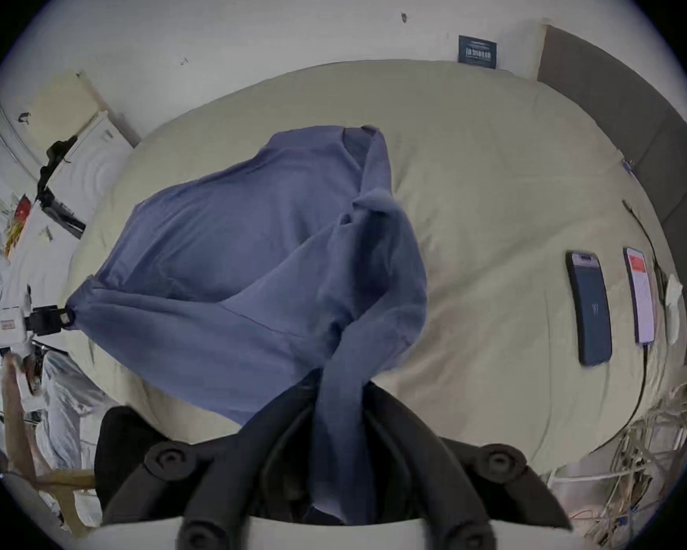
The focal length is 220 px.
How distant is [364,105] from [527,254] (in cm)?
40.8

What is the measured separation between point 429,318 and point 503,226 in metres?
0.153

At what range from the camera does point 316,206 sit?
244 mm

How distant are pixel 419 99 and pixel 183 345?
59.1 centimetres

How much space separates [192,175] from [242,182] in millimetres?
206

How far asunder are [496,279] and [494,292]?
1.6 centimetres

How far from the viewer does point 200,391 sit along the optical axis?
179mm

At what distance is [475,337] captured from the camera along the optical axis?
190mm

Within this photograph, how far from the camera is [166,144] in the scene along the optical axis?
558mm

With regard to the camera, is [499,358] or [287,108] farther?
[287,108]

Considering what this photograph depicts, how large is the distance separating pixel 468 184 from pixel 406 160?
0.311 feet

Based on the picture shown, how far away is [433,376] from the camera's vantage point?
0.184 meters

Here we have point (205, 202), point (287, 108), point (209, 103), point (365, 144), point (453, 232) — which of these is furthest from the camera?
point (209, 103)

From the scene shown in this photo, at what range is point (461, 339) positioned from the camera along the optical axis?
0.192 meters

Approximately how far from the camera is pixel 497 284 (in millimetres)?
204

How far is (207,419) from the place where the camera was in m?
0.196

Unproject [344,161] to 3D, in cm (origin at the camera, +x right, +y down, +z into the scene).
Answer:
(0.1, -14.5, 26.2)

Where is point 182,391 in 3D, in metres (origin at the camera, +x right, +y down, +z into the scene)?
(-0.174, 0.127, 0.179)

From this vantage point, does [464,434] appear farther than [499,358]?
No

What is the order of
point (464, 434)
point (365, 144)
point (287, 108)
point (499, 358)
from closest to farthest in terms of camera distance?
point (464, 434), point (499, 358), point (365, 144), point (287, 108)

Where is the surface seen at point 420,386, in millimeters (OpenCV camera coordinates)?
(71, 103, 183)

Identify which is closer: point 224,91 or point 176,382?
point 176,382

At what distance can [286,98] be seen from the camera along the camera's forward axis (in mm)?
477
